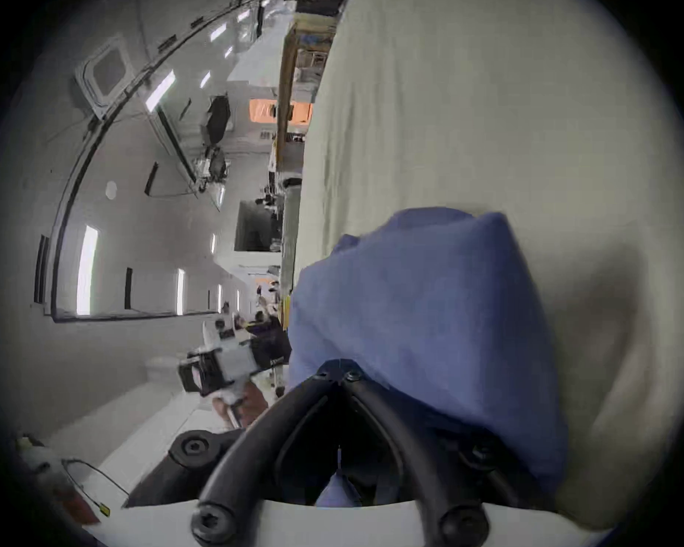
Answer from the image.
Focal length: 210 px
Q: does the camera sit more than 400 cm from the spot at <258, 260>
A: Yes.
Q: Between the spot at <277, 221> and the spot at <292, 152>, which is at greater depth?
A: spot at <277, 221>
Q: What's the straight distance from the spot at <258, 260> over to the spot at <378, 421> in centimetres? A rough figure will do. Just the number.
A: 738
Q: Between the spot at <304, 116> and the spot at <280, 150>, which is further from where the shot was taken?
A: spot at <304, 116>
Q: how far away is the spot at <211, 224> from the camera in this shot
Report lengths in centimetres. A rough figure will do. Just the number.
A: 670
